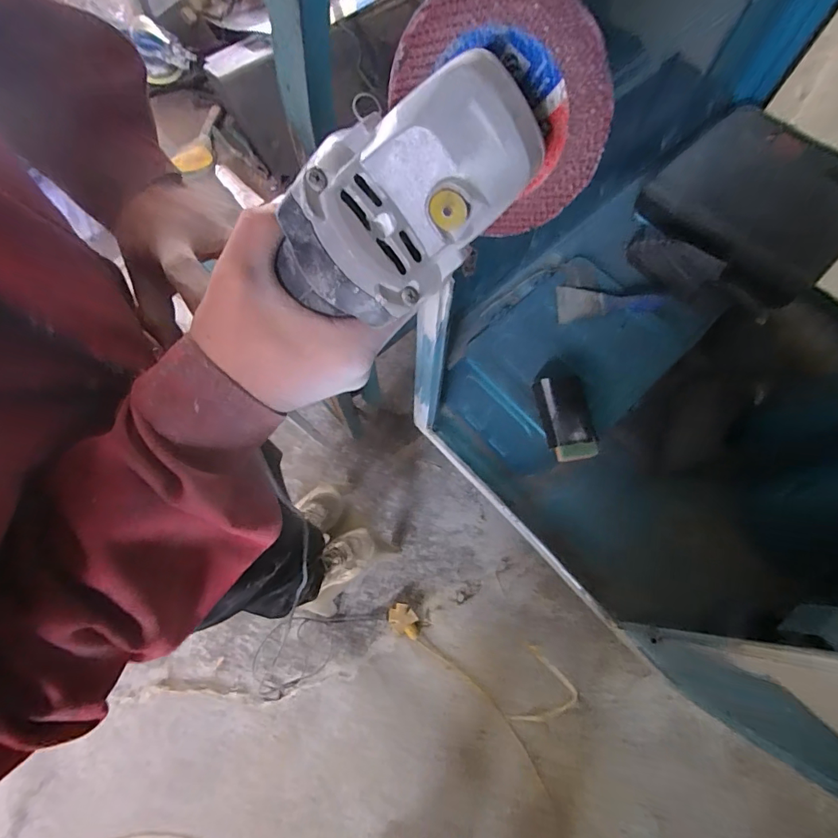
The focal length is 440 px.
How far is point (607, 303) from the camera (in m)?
0.94
